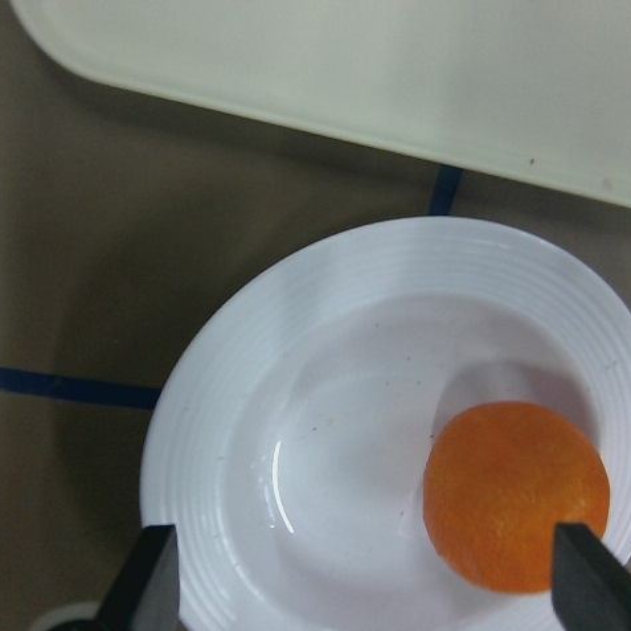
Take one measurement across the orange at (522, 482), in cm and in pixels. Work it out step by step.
True span ≈ 7.3 cm
Edge pixels: (444, 559), (577, 429)
Span in the image = sqrt((577 - 444)^2 + (559 - 429)^2) = 186 px
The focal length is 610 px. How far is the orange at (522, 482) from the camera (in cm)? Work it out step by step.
Distance from the camera = focal length * true span / span in the image = 610 * 7.3 / 186 = 23.9 cm
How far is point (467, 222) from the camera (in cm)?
22.2
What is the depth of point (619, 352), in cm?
25.0
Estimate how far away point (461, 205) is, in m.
0.255
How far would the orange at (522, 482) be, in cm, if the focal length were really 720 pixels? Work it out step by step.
Distance from the camera = focal length * true span / span in the image = 720 * 7.3 / 186 = 28.3 cm
